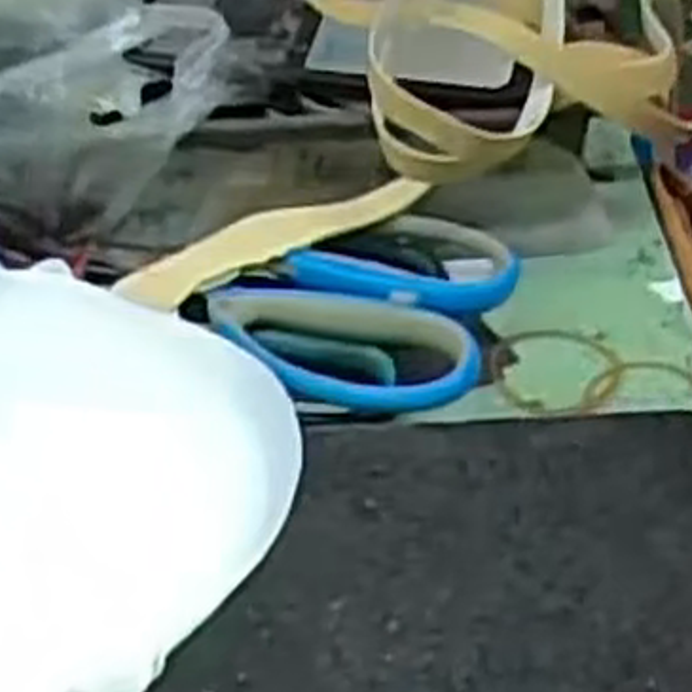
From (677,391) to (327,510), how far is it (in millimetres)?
144

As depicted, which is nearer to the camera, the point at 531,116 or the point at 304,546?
the point at 304,546

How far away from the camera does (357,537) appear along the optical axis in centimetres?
38.5

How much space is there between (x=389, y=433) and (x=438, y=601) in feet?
0.214

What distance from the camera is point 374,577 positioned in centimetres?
37.5

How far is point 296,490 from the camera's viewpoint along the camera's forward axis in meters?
0.389

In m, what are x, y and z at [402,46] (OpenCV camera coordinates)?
(0.021, -0.110, 0.506)

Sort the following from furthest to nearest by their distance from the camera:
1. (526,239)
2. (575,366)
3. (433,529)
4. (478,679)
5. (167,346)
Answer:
(526,239)
(575,366)
(167,346)
(433,529)
(478,679)

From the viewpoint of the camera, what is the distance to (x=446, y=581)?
0.373 m

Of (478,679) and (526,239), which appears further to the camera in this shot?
(526,239)

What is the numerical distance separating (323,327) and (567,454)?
10.1 centimetres

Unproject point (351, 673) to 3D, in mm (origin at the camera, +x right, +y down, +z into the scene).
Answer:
(2, 80, 352)

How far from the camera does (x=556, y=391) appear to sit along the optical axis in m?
0.472

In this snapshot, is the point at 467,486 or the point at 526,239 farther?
the point at 526,239

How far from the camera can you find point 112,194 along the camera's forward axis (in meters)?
0.493

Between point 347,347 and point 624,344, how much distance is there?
10.1cm

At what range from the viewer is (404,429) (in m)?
0.418

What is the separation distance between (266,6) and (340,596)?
272 millimetres

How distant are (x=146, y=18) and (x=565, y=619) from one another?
0.229m

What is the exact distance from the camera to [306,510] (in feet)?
1.278

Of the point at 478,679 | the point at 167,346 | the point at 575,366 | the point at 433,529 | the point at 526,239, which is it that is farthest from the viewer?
the point at 526,239

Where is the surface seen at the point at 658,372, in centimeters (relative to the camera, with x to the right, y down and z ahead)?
(10.8, 0.9, 47.8)

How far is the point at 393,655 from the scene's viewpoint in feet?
1.167
